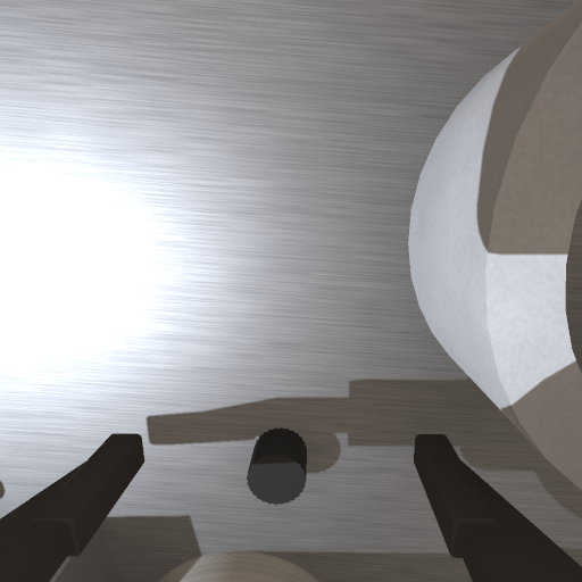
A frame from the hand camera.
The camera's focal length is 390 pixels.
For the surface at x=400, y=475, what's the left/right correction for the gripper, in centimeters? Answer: My estimate is 3.6 cm right.
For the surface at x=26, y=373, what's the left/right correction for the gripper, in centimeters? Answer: My estimate is 7.2 cm left.
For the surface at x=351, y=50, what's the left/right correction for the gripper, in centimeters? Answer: My estimate is 1.9 cm right.
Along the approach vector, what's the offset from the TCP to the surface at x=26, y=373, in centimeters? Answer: The surface at x=26, y=373 is 0.8 cm ahead.
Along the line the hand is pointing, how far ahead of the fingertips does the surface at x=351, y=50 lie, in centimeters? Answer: Close to 0.8 cm.
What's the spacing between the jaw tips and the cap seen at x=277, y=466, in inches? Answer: Distance is 0.2 in.
